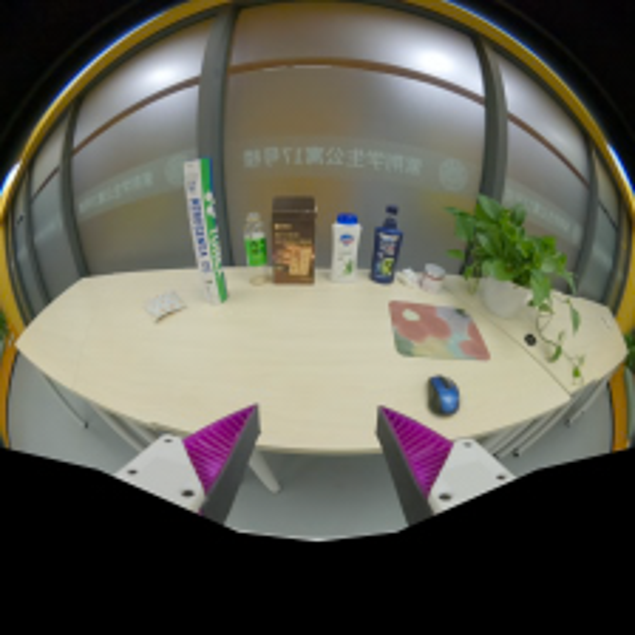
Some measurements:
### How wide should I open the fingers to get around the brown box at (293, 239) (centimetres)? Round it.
11

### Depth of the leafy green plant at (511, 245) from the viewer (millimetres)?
513

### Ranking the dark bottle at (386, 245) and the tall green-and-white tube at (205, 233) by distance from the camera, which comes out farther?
dark bottle

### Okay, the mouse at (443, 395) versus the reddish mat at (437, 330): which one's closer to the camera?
mouse

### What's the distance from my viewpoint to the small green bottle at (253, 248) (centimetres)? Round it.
65

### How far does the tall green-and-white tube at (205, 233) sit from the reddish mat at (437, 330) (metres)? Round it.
0.61

